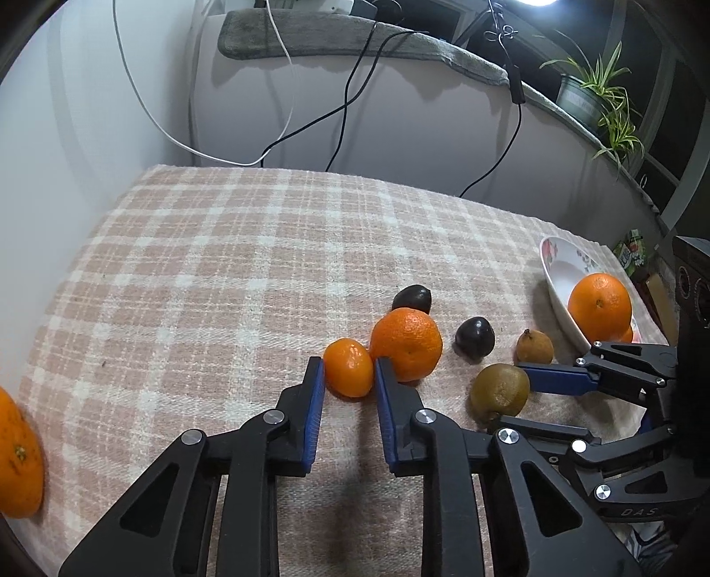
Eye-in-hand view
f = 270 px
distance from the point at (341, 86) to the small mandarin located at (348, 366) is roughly 383 mm
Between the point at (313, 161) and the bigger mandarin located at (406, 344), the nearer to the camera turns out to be the bigger mandarin located at (406, 344).
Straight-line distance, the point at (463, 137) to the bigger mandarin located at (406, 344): 421 mm.
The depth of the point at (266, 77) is 283 mm.
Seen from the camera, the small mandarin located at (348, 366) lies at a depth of 117 mm.
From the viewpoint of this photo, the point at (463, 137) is 376 mm away.
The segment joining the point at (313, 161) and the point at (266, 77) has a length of 164 mm.
